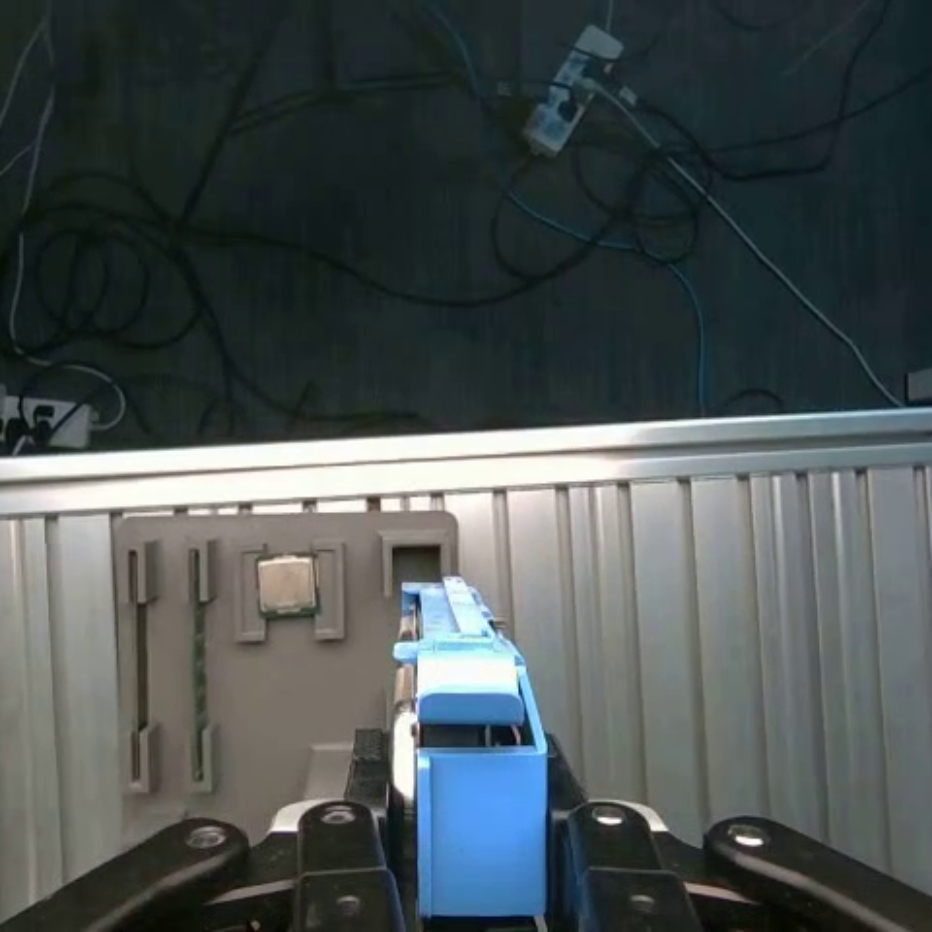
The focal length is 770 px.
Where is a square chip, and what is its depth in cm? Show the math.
Position in the image: (284, 583)
Edges: (286, 556), (286, 614)
Size in the image = 614 - 556 = 58 px
Actual size: about 3.5 cm
Distance = focal length * actual size / size in the image = 770 * 3.5 / 58 = 46.5 cm
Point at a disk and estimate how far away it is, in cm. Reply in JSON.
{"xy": [468, 748], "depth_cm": 12.5}
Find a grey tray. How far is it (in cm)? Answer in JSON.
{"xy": [185, 663], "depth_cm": 46.5}
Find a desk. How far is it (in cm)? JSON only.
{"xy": [769, 641], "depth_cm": 49.2}
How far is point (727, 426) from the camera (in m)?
0.494
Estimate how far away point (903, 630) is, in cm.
49.6
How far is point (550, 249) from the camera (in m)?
1.343
